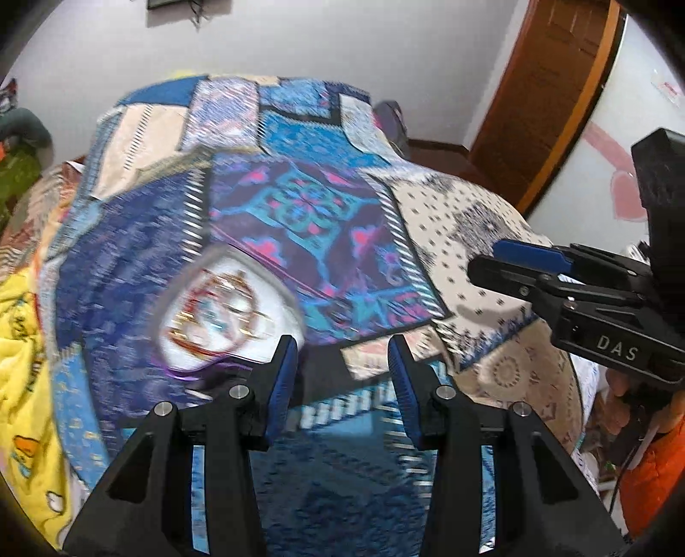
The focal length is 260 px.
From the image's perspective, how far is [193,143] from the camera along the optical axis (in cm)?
41.5

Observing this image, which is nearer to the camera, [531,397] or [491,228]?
[531,397]

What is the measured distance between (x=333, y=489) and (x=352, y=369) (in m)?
0.086

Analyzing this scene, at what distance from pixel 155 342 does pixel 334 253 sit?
16.5 centimetres

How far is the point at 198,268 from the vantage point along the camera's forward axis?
16.4 centimetres

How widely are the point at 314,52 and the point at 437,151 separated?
1.296 metres

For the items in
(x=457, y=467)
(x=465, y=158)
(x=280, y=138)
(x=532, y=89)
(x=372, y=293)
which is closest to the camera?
(x=457, y=467)

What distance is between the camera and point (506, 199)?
1661mm

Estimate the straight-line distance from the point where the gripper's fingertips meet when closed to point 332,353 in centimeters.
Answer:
5.8

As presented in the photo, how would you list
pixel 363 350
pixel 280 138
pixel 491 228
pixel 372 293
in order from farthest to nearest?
pixel 280 138 > pixel 491 228 > pixel 372 293 > pixel 363 350

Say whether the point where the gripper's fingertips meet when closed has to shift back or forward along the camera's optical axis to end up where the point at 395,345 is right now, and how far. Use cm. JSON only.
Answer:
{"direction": "back", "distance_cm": 2.1}

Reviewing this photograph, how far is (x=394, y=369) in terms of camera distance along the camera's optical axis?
10.5 cm

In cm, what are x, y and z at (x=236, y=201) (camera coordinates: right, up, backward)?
(-10.3, 7.1, -23.1)

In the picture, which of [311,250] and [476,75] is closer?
[311,250]

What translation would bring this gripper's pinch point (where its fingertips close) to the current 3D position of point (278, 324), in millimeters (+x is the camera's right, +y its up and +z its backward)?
(-42, 4, -33)

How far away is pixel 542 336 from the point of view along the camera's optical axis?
0.194 m

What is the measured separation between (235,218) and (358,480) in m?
0.230

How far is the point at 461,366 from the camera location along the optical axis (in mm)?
201

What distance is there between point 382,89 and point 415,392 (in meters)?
1.756

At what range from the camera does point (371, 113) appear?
67.8cm

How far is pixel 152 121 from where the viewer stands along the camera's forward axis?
0.385m

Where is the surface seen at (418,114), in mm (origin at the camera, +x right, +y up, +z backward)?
(533, 1159, -1582)

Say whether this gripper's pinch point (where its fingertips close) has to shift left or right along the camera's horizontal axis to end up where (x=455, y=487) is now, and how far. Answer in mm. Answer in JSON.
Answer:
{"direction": "right", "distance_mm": 25}

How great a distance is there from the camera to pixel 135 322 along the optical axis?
0.496 ft

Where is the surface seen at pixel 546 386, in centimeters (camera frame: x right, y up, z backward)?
(18.9, -10.2, -17.4)

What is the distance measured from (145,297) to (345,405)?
17.2 centimetres

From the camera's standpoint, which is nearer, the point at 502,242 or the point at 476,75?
the point at 502,242
